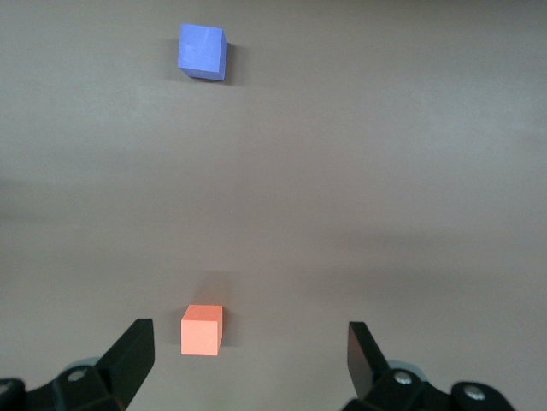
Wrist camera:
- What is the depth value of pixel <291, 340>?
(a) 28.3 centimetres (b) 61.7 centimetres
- (b) 61.7 centimetres
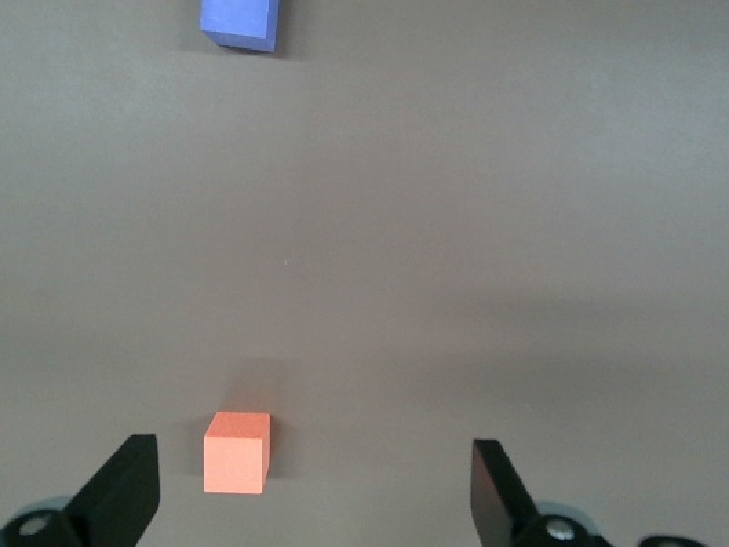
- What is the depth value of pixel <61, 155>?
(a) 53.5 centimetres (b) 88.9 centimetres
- (a) 53.5 centimetres
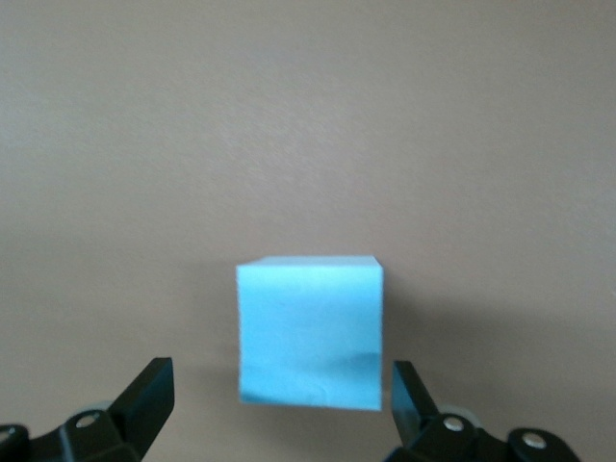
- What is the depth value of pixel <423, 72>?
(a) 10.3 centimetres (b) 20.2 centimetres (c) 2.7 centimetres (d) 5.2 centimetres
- (b) 20.2 centimetres
